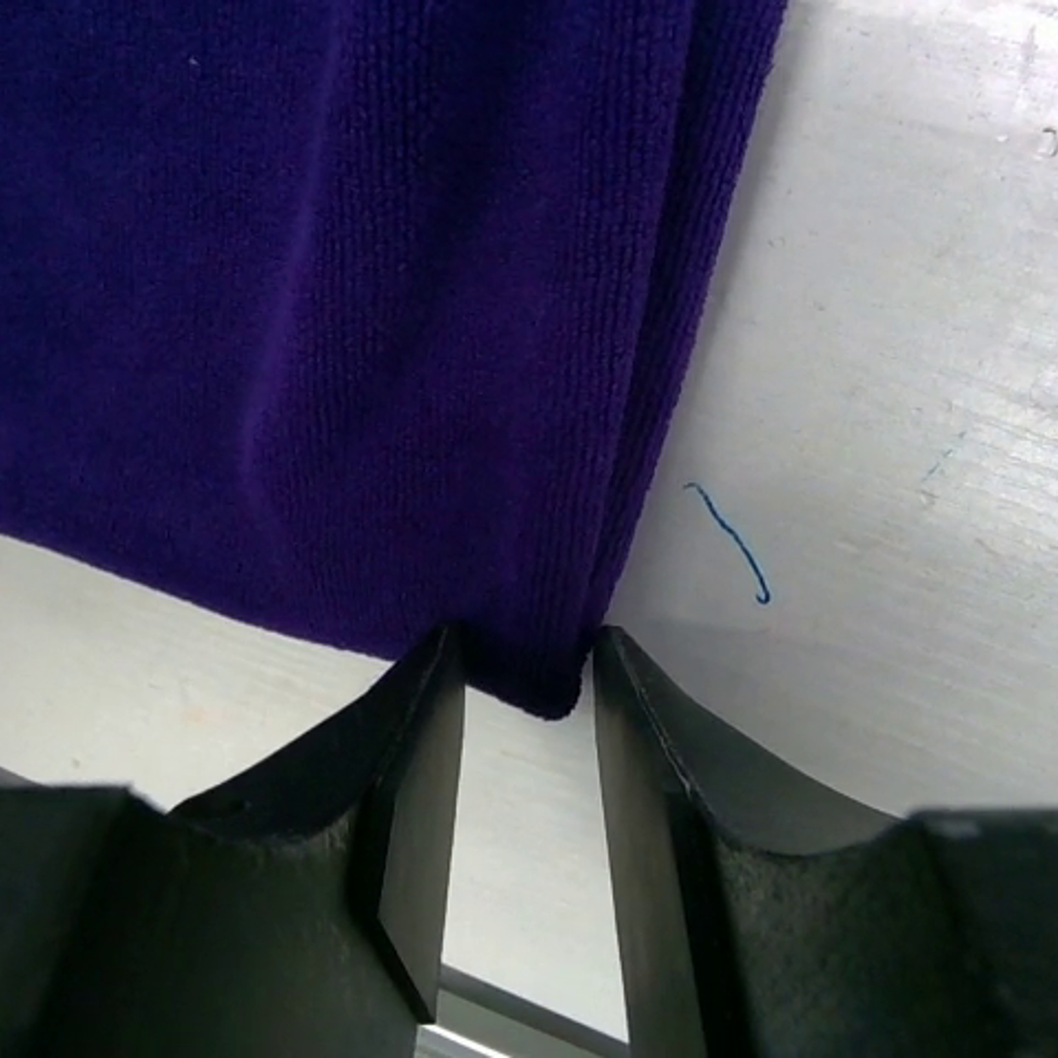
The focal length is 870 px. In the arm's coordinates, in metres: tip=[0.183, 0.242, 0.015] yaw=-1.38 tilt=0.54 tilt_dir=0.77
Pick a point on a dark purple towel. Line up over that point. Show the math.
Dark purple towel: pixel (285, 309)
Where the gripper would land: (527, 647)
Error right in the image ≈ -0.036 m
Error up in the image ≈ 0.057 m
Image right, in the arm's axes = (cos(yaw), sin(yaw)) = (cos(-1.38), sin(-1.38)) = (0.190, -0.982)
Image up, in the arm's axes = (-sin(yaw), cos(yaw)) = (0.982, 0.190)
Move = error right × image right + error up × image up = -0.036 × (0.190, -0.982) + 0.057 × (0.982, 0.190) = (0.049, 0.046) m
Goal = tip + move = (0.183, 0.242) + (0.049, 0.046) = (0.232, 0.288) m
Distance to move = √(0.049² + 0.046²) = 0.067 m
Already lined up (within 0.02 m)? 0.067 ≥ 0.02, so no
